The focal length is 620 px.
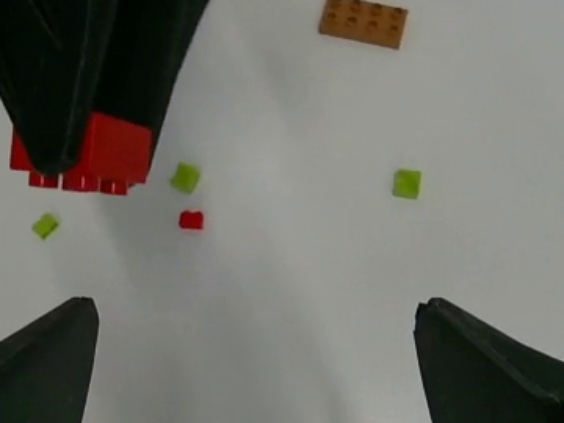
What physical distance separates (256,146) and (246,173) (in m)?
0.022

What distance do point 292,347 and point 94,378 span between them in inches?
5.04

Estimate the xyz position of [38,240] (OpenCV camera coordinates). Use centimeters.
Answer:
(-17.0, 2.0, 42.4)

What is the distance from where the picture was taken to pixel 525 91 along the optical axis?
460mm

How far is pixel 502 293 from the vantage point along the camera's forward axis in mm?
404

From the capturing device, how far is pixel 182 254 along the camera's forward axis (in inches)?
16.45

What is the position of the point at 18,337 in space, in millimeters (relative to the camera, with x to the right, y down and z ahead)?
(-51, 24, 117)

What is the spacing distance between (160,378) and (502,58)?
1.113 feet

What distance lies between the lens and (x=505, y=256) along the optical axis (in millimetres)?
414

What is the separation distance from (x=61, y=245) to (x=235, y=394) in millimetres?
158

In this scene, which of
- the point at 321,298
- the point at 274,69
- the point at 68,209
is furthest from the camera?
the point at 274,69

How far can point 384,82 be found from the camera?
0.465 m

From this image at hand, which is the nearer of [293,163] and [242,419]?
[242,419]

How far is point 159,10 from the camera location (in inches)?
8.38

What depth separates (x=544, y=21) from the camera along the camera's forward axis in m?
0.483

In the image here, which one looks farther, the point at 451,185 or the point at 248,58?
the point at 248,58

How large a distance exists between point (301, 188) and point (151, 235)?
10.9cm

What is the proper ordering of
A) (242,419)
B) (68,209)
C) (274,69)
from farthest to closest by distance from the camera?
1. (274,69)
2. (68,209)
3. (242,419)

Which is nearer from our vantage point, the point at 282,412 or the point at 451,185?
the point at 282,412

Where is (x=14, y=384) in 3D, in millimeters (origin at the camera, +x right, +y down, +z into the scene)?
(-44, 29, 100)

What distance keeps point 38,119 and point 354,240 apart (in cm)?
27.2

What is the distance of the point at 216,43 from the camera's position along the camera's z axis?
482 mm

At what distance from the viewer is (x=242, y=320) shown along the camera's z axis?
0.400 meters
